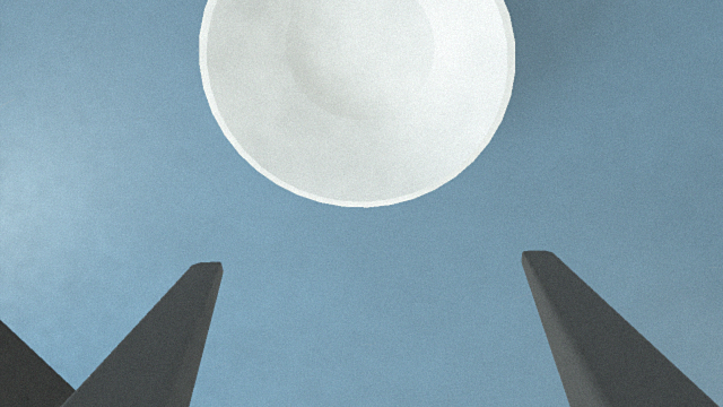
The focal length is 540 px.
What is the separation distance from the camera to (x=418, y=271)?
321 mm

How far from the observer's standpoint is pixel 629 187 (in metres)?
0.281

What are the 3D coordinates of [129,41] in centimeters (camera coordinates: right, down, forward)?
(-10.7, -7.5, 24.9)

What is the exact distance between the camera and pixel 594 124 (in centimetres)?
26.2

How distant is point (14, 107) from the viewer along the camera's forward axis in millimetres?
272

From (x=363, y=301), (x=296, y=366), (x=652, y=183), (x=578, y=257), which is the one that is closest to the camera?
(x=652, y=183)

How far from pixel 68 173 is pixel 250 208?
0.099 metres

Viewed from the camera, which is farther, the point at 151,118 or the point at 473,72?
the point at 151,118

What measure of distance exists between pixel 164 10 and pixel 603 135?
8.43 inches

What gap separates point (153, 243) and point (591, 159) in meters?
0.248

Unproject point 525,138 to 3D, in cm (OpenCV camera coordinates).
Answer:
(8.1, -3.2, 26.8)

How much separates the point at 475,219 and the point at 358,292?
87 mm

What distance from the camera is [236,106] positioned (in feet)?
0.774

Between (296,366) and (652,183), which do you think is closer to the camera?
(652,183)

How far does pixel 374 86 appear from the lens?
25.2 centimetres

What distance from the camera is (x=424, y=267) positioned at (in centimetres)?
31.9

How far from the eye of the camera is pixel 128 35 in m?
0.248

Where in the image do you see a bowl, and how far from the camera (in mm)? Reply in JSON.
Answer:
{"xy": [358, 91], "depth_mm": 253}
